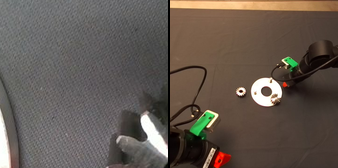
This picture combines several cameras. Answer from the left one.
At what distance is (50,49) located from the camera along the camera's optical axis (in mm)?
95

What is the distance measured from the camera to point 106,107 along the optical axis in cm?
9.5

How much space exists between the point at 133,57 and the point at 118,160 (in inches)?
1.24

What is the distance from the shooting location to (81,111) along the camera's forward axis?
9.6 centimetres

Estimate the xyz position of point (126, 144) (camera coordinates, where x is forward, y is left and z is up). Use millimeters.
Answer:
(75, -11, -15)

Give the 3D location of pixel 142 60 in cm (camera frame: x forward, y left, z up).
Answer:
(9.1, -1.8, 0.7)

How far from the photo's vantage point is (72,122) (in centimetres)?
9.7

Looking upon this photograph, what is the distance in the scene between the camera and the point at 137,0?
89 millimetres

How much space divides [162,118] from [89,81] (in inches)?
1.06

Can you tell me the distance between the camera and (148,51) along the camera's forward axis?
0.297ft

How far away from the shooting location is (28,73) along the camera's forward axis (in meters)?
0.097

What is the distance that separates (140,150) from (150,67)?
0.029 meters

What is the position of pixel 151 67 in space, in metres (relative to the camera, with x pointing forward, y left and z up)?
(0.091, -0.020, 0.005)

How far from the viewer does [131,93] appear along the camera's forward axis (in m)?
0.093

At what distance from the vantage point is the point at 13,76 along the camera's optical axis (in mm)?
97

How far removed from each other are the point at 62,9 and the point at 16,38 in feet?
0.054
